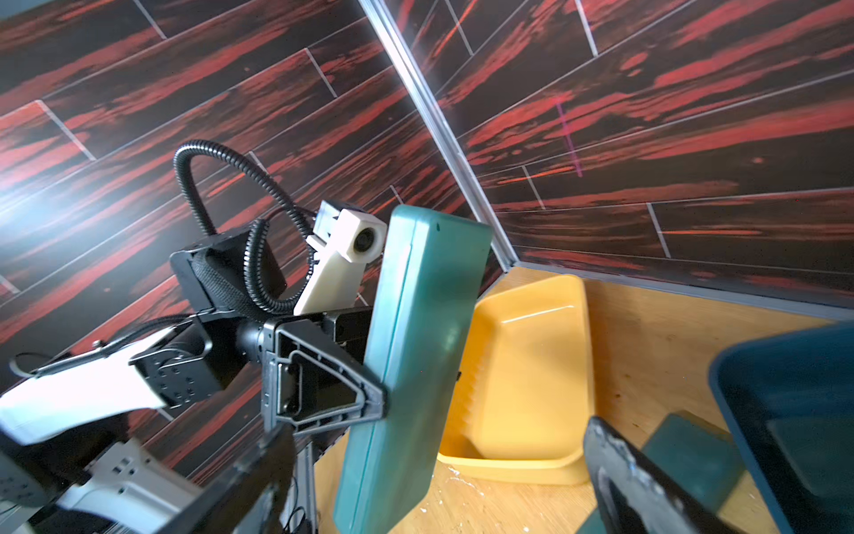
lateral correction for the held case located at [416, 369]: Left
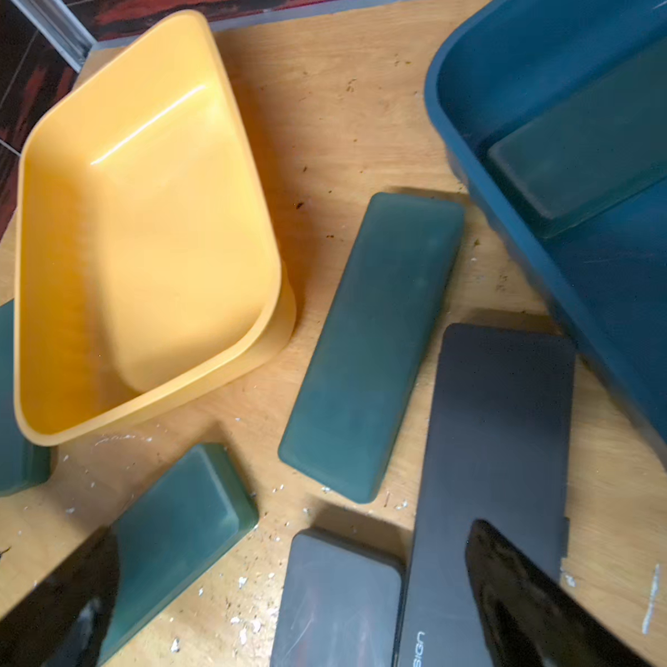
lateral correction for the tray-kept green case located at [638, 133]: Right
